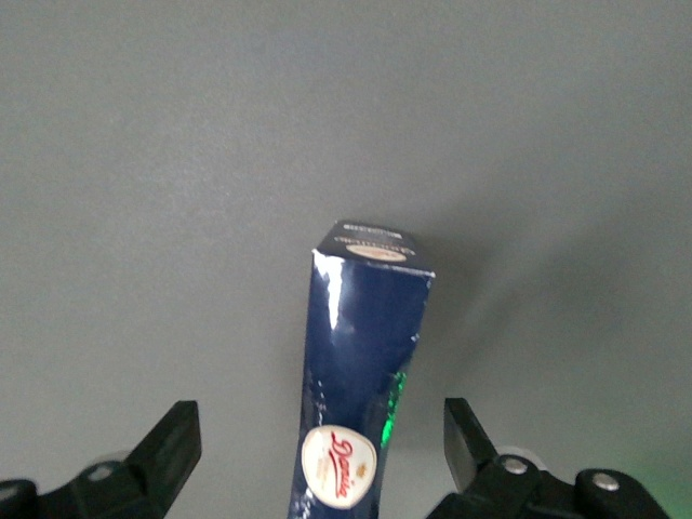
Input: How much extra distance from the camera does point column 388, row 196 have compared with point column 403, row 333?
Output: Approx. 9.8 centimeters
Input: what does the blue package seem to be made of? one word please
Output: cardboard
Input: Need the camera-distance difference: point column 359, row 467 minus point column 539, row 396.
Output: Approx. -10.8 centimeters
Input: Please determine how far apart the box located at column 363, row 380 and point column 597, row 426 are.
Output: Approx. 19.0 centimeters
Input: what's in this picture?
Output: a dark blue box with a round cream label and red lettering sits on a plain grey surface, with two black gripper fingers at the bottom edge.
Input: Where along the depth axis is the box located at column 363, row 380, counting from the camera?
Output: Approx. 13.2 centimeters
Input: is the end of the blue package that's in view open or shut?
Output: it's shut.
